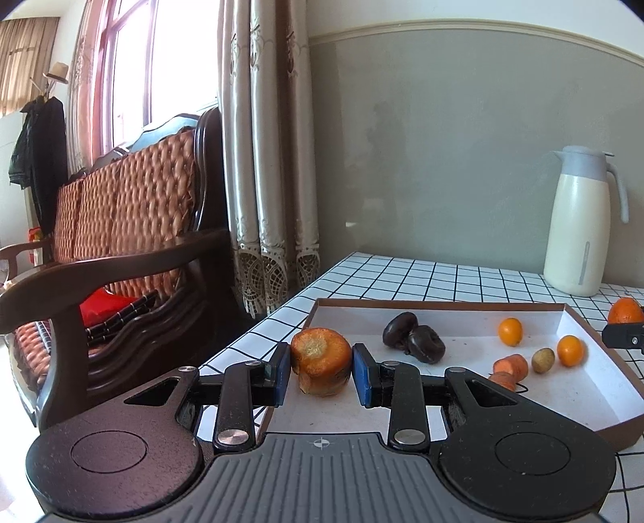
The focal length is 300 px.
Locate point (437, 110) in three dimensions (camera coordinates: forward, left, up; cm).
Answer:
(54.3, -24.9, 36.2)

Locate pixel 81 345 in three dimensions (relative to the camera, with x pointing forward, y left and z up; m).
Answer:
(0.405, 0.436, -0.120)

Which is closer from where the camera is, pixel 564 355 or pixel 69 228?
pixel 564 355

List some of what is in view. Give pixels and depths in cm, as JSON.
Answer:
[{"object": "small brown fruit", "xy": [542, 360], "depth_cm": 24.3}, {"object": "carrot chunk", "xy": [321, 359], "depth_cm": 13.7}]

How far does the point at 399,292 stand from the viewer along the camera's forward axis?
48.4 centimetres

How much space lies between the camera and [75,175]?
124.2 centimetres

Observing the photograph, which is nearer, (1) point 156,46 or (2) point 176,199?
(2) point 176,199

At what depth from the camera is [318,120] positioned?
2.182ft

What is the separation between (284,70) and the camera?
558 mm

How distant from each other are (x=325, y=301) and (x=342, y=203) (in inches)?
16.17

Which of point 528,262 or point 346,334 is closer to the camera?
point 346,334

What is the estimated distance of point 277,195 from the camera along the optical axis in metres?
0.625

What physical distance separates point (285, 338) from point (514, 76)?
68.3cm

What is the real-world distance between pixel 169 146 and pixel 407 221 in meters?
0.682

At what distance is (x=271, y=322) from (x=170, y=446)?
0.347 m

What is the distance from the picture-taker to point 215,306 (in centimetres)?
73.6

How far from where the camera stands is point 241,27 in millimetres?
500

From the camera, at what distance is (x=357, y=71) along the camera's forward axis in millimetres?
584
